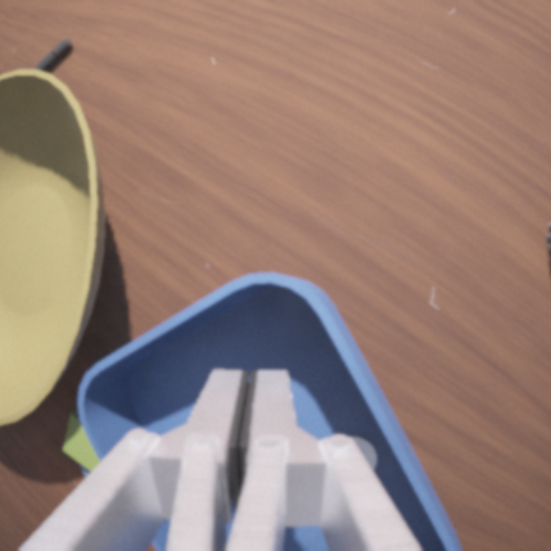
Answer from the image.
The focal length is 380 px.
How much should the claw move across and up or down to aim at the bowl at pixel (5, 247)? Report lengths in inches. Number only. Positive means left and down.
[6.5, -1.5]
Does the extended centerline of the gripper come within 2 inches of pixel (479, 176)? Answer yes or no.
No
For a student exercise: find the displacement, in the gripper frame, from the fingertips to pixel (247, 213). Report lengths in inches. Number only. Positive means left and down and forward.
[0.2, -2.1, 2.7]
